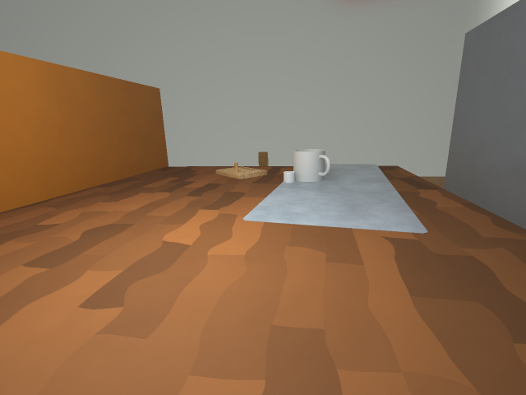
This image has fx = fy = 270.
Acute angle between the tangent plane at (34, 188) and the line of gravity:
0°
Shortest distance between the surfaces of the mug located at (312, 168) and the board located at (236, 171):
10cm
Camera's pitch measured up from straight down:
75°
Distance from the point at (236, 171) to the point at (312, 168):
24cm
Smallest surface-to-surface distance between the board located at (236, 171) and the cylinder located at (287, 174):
12cm
